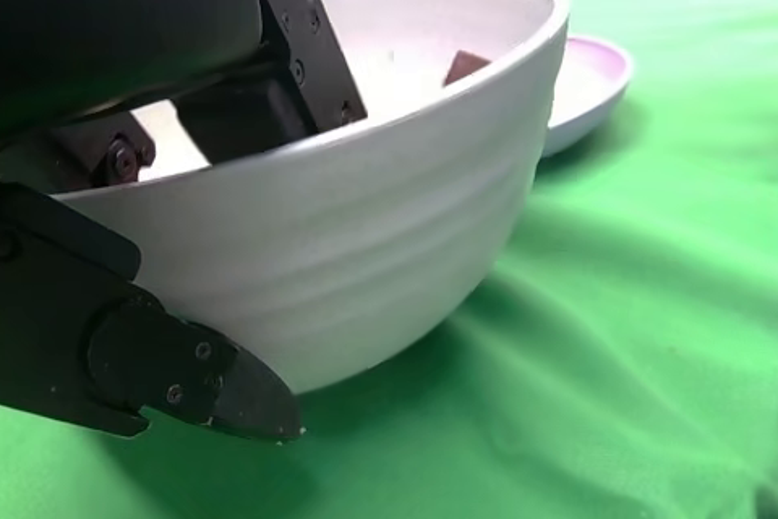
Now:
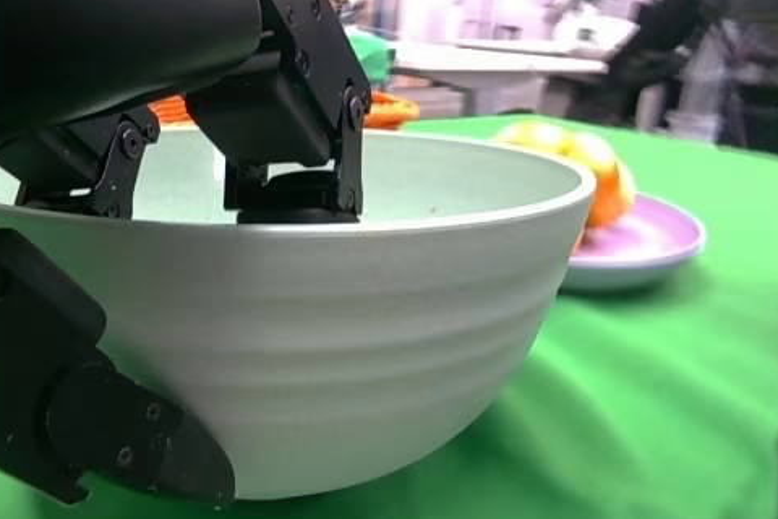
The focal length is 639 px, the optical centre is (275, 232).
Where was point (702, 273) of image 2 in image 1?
[635, 105]
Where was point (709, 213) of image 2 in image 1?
[614, 33]
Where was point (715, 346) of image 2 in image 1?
[681, 190]
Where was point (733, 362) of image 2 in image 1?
[707, 204]
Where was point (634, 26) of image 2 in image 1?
out of view
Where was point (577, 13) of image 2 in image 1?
out of view
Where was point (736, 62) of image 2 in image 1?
out of view
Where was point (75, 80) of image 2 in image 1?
on the gripper
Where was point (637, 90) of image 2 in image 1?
out of view
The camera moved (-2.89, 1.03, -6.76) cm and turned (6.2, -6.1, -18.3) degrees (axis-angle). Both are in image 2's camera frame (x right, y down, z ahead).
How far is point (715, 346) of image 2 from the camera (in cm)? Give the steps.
Same point in image 1: (681, 190)
Lens distortion: small
Without the rotation = (681, 190) rotated by (-6.2, 6.1, 18.3) degrees = (768, 410)
Disparity in y = 410 - 346 = 64 px
Pixels from centre = 410 - 232 = 178 px
Depth = (focal length * move down - pixels from centre * move ahead) / disparity = (639 * 1.03 - 178 * (-6.76)) / 64 = (658.17 - (-1203.28)) / 64 = 1861.45 / 64 = 29.1 cm
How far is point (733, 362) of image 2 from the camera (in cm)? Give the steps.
Same point in image 1: (707, 204)
Lens distortion: too large to triangulate
Depth by eye: about 28.1 cm
